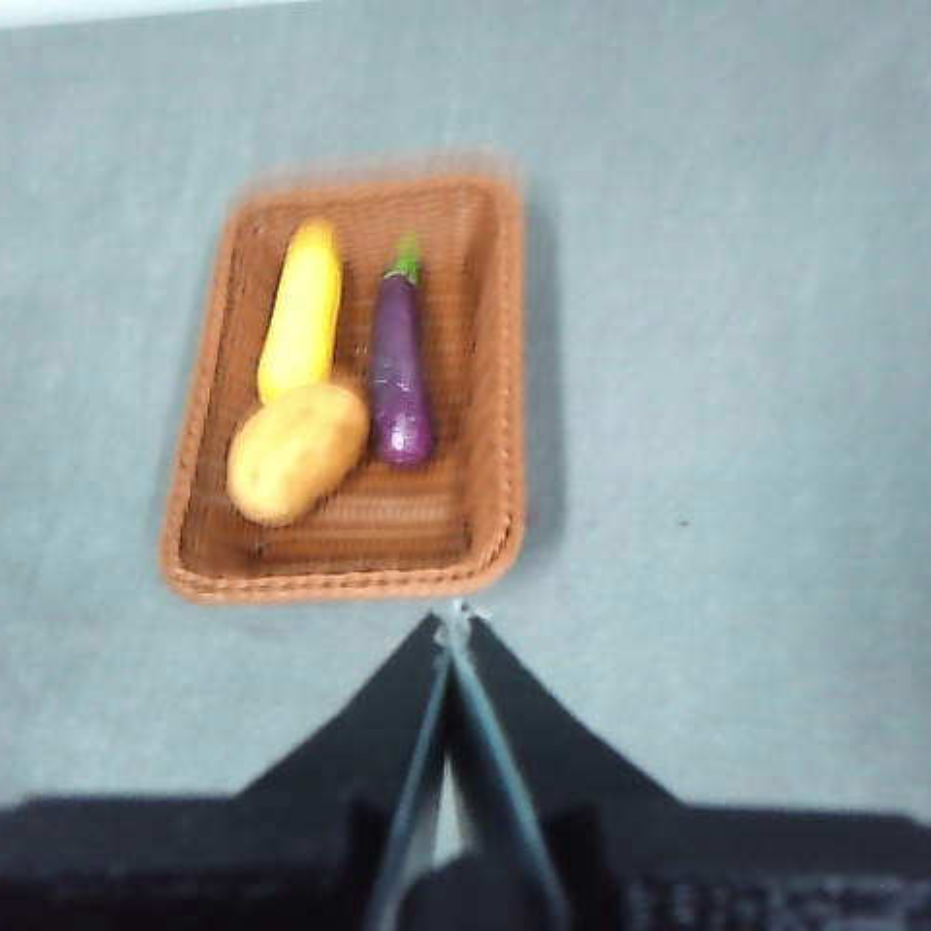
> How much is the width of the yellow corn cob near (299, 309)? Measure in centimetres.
4.0 cm
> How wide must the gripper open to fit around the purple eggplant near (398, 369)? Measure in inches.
1.2 in
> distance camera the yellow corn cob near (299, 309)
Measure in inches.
21.2 in
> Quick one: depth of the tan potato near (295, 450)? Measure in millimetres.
471 mm
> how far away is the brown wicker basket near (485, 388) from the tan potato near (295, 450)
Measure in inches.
4.5 in
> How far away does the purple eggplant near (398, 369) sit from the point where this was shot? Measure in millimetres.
506 mm
